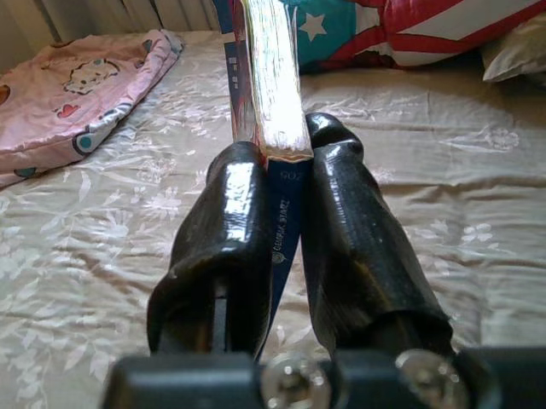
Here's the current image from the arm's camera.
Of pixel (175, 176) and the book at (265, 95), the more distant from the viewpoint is pixel (175, 176).
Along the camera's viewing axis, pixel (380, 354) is 6 cm out.
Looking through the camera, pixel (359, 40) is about 82 cm away.
